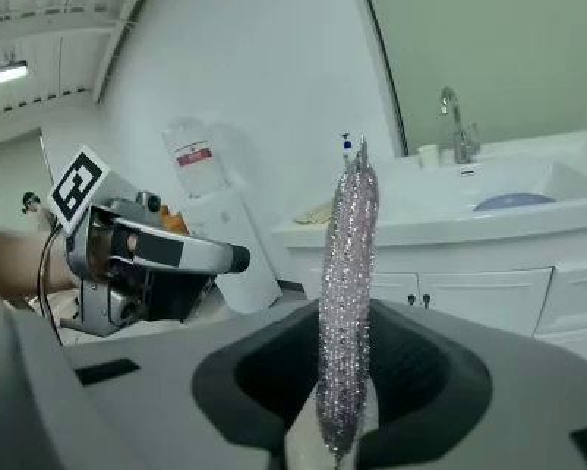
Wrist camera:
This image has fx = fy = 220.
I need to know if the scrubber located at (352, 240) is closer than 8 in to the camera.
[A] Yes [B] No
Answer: A
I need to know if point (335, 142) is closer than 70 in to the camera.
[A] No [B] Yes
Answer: B
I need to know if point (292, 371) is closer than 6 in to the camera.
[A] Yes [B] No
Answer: A
